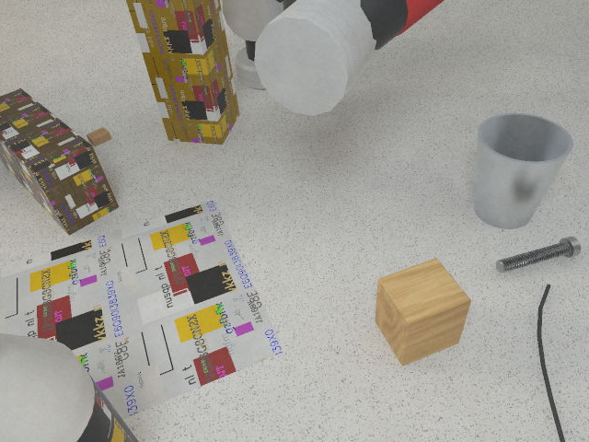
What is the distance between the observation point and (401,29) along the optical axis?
0.391m

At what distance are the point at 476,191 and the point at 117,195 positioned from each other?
391mm

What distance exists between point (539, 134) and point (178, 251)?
0.370 meters

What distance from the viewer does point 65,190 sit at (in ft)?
1.591

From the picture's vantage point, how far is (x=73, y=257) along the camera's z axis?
0.488 m

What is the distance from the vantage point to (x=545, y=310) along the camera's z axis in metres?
0.401

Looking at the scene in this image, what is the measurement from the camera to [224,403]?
364 millimetres

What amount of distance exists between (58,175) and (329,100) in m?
0.286

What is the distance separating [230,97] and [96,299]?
30.8 centimetres

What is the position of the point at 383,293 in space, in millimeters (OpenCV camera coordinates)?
(68, 55, 365)

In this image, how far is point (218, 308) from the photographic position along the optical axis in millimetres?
428

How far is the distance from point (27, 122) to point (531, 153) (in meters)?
0.523

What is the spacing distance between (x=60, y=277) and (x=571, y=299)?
46.8 centimetres

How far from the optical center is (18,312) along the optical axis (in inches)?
17.42

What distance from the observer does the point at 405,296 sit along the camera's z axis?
351 mm

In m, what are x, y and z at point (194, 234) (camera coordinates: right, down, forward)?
(-0.103, 0.014, 0.499)

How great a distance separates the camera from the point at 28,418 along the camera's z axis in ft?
0.702

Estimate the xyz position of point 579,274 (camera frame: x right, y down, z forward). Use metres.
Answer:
(0.255, 0.048, 0.425)
